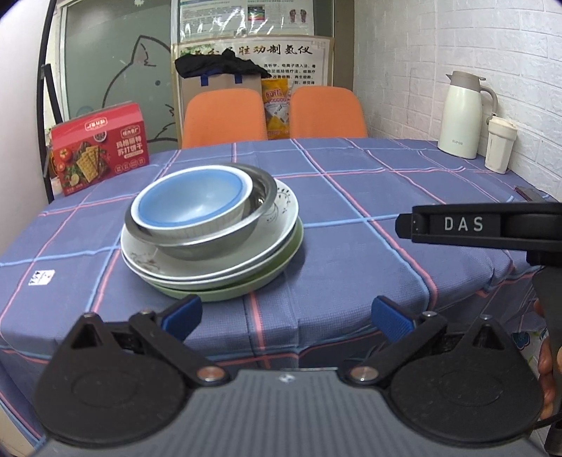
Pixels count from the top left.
(1) Please report the distance between the lens and the blue bowl near <191, 200>.
Solution: Approx. 26.5 centimeters.
(2) Please report the distance between the lens and the surface at <510, 213>.
Solution: Approx. 9.6 centimeters.
(3) Please report the distance between the lens and the steel bowl near <211, 243>.
Solution: Approx. 18.7 centimeters.
(4) Please report the distance between the lens and the bench near <351, 225>.
Solution: Approx. 30.4 centimeters.
(5) Please report the distance between the lens and the surface at <391, 133>.
Solution: Approx. 114.9 centimeters.
